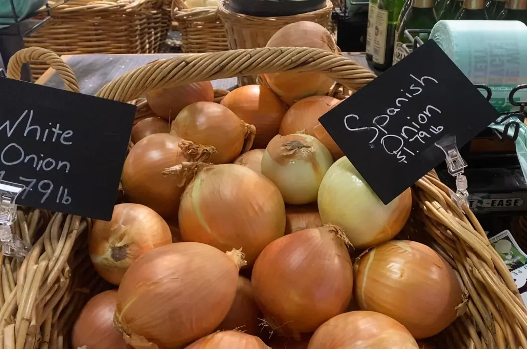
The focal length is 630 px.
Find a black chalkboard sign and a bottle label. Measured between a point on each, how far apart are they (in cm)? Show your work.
Black chalkboard sign: at (408, 120), depth ≈ 65.6 cm
Bottle label: at (380, 36), depth ≈ 116.0 cm
Offset in the image plane ≈ 21.0 cm
Depth offset = 116.0 − 65.6 = 50.4 cm
Distance = √(offset in the image plane² + depth offset²) = √(21.0² + 50.4²) = 54.6 cm
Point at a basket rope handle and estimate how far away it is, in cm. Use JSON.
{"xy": [235, 68], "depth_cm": 71.2}
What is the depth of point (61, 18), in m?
1.365
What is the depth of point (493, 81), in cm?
85.1
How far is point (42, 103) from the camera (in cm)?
63.7
